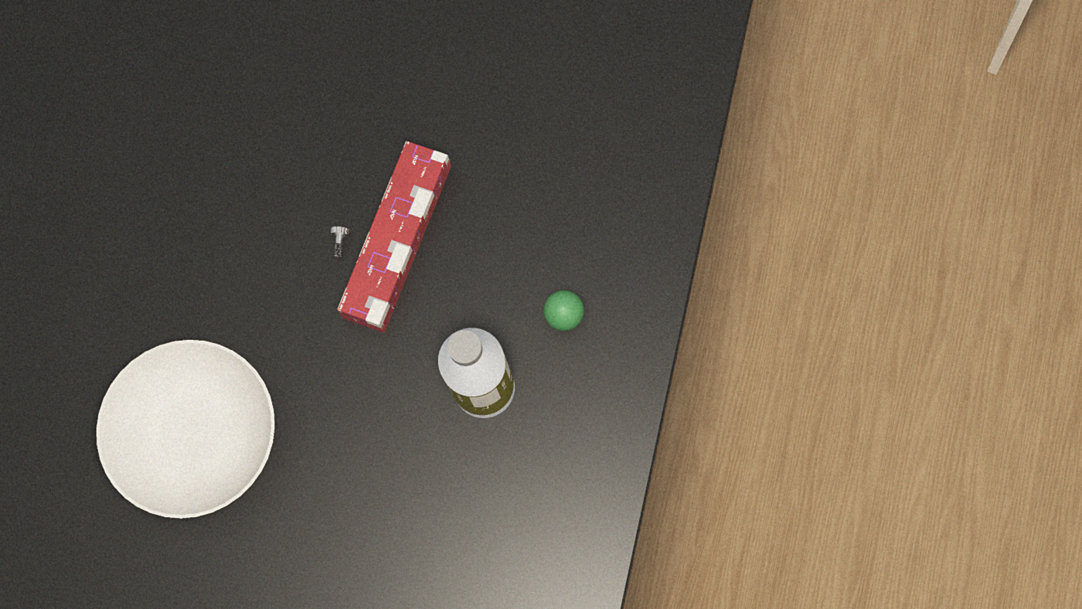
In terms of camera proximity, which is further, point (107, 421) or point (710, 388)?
point (710, 388)

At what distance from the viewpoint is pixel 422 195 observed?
182.0 cm

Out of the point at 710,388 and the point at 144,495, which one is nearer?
the point at 144,495

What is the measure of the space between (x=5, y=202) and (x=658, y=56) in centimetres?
68.7

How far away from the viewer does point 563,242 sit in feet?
6.029

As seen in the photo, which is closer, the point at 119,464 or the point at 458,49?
the point at 119,464

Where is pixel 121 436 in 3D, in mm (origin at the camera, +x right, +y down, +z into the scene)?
(-410, 129, 1795)

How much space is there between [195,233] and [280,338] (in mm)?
144

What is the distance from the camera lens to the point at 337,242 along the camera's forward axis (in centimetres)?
183.9

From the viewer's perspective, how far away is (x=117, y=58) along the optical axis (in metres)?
1.917

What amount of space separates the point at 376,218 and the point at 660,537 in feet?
2.836

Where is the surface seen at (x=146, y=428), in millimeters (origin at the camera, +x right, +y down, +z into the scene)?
(-389, 122, 1812)

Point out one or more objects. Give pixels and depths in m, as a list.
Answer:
- bolt [339,239]: 1.840 m
- bowl [185,429]: 1.812 m

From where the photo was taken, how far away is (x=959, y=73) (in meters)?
2.641

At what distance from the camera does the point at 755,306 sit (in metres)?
2.578

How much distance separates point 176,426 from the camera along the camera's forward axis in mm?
1814

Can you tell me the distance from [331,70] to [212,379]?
344 mm

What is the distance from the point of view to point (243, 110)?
1894 millimetres
